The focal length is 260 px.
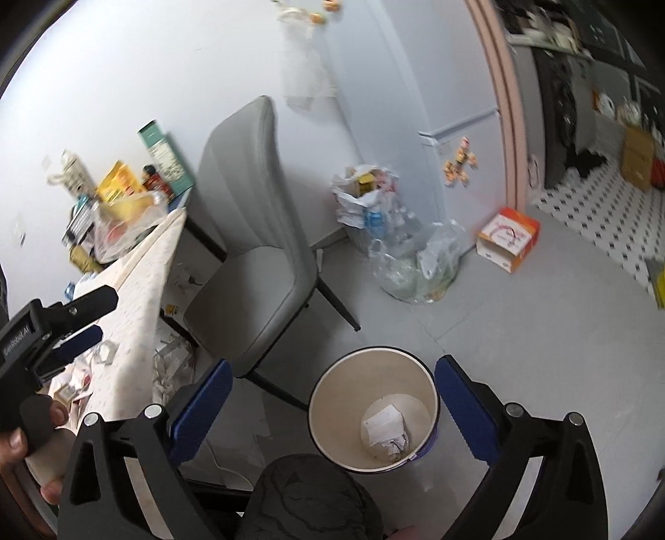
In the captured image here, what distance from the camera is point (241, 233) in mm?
861

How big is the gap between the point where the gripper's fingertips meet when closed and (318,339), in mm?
965

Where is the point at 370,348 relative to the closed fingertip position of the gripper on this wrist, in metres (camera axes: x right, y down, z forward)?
(0.072, 0.085, 0.345)

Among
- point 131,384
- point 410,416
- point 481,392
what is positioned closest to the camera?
point 481,392

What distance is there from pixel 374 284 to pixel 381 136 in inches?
25.55

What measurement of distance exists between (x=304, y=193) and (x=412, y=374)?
0.983 meters

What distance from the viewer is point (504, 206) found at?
96.7 centimetres

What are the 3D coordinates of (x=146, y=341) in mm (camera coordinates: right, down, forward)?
(-242, 73, 262)

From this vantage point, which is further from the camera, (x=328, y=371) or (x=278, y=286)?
(x=278, y=286)

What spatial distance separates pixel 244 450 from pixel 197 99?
1.461 meters

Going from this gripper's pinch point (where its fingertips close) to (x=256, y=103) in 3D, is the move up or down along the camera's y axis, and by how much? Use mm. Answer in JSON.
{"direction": "up", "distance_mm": 488}

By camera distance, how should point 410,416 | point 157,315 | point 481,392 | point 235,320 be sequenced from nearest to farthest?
point 481,392 → point 157,315 → point 410,416 → point 235,320

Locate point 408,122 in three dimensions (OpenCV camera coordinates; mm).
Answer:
(248, -530, 688)

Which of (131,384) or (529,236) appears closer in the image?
(131,384)

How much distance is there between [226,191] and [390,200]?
0.638 m

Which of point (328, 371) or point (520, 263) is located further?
point (520, 263)

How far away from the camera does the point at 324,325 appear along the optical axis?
110.6 cm

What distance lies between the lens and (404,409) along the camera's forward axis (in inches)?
22.54

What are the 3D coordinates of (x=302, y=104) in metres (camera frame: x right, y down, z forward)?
(-0.131, -0.792, 0.913)

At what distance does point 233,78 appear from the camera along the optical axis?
0.743 metres

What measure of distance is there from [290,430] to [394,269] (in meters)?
0.724

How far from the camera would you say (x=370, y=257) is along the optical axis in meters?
0.946

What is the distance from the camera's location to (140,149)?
29.42 inches

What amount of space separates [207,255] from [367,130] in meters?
0.975

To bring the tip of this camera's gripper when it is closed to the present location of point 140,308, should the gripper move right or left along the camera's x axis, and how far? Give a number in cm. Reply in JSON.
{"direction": "left", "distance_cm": 28.6}

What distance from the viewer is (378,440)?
0.544 metres

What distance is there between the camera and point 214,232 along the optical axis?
3.617 feet
